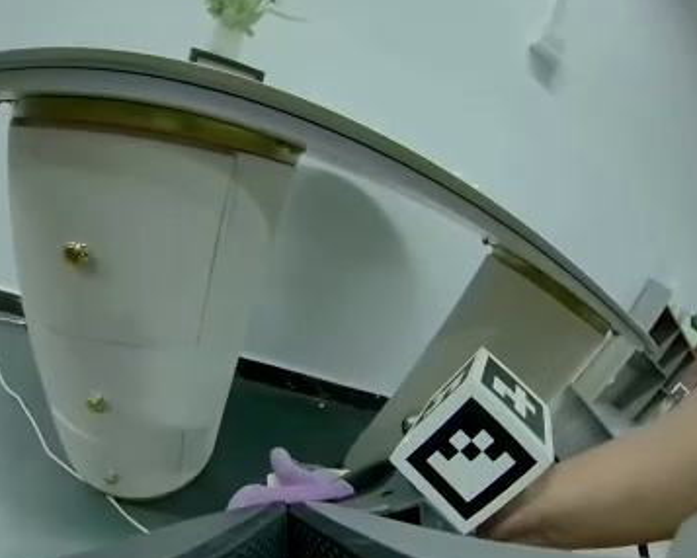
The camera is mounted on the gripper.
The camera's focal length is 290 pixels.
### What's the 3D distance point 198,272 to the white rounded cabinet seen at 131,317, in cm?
Approximately 9.2 cm

